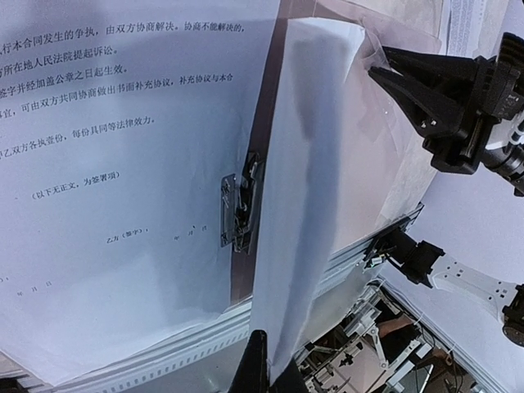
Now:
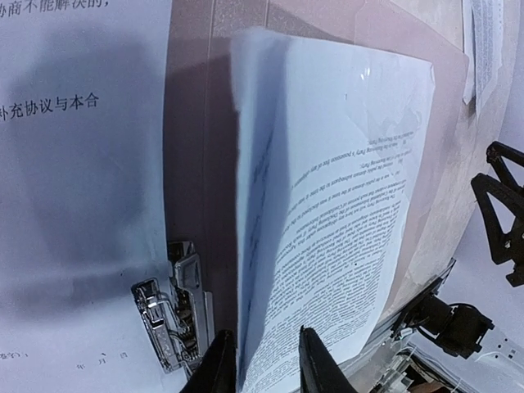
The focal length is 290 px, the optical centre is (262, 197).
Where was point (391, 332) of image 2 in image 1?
[364, 255]
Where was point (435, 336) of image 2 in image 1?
[400, 264]
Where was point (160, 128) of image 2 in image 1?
[256, 92]
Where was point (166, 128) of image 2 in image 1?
[258, 92]
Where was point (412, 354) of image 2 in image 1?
[381, 285]
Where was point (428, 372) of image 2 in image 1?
[395, 303]
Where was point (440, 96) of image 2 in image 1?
hidden
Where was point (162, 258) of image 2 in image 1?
[242, 161]
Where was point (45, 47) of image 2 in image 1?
[211, 48]
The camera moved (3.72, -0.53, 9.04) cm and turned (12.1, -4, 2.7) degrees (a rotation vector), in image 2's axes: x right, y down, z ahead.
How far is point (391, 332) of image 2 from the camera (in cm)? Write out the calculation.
Same point in image 1: (364, 255)
Lens distortion: too large to triangulate
Estimated depth: about 42.1 cm
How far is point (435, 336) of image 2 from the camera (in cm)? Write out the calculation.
Same point in image 1: (400, 264)
Lens distortion: too large to triangulate
Estimated depth: about 42.0 cm
